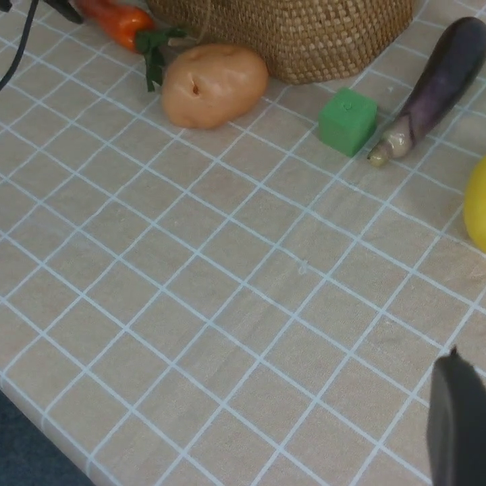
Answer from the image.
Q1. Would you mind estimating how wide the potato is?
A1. Roughly 9 centimeters.

